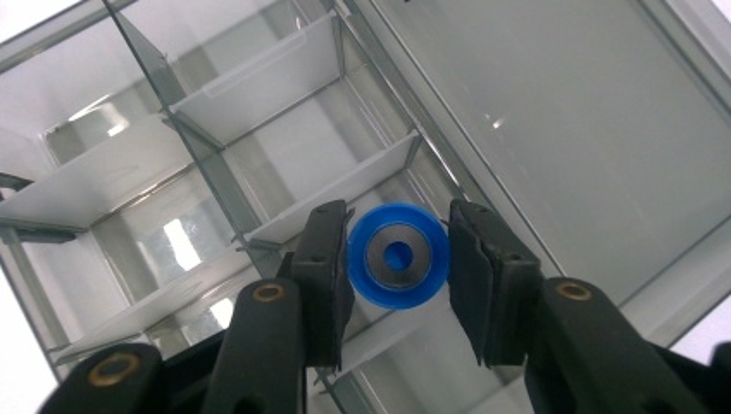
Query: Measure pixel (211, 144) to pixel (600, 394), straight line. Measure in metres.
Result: about 0.144 metres
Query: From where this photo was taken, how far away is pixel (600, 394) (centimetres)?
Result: about 4.3 centimetres
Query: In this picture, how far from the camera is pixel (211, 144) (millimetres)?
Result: about 147 millimetres
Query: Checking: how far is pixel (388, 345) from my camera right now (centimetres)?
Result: about 13.7 centimetres
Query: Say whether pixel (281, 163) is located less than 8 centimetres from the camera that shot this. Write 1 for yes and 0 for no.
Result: 0
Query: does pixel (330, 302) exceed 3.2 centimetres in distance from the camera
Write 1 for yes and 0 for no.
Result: 1
